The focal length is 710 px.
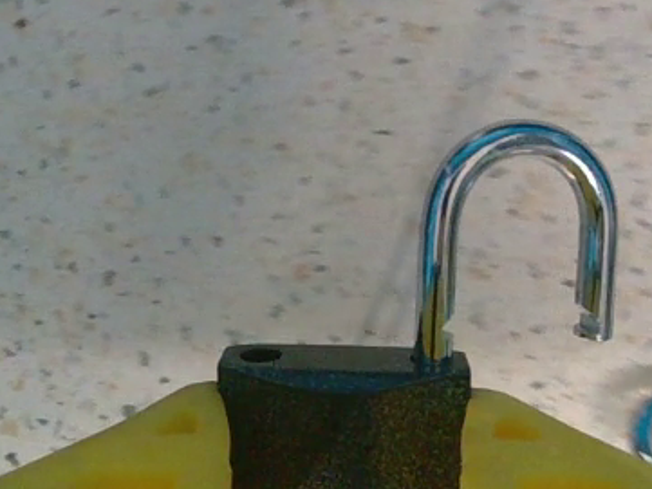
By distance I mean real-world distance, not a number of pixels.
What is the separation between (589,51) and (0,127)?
0.124 metres

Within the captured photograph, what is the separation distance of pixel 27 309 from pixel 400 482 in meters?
0.098

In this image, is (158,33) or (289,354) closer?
(289,354)

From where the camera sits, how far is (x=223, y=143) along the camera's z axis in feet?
0.476

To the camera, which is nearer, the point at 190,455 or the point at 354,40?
the point at 190,455

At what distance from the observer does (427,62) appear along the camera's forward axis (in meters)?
0.140

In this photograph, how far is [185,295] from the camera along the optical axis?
0.148m

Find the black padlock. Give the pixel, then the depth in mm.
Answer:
(344, 453), 86 mm

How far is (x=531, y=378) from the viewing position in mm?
144

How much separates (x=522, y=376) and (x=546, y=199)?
3.6 centimetres

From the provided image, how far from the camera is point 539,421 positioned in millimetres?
83

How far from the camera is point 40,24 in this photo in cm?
14.6

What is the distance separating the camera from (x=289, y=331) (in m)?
0.147

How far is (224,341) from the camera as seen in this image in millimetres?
149

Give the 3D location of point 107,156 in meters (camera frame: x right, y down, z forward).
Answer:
(-0.046, -0.019, 0.147)

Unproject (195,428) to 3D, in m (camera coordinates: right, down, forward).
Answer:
(-0.015, 0.021, 0.082)

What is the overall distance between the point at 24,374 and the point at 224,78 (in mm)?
76

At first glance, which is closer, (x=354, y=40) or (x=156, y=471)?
(x=156, y=471)
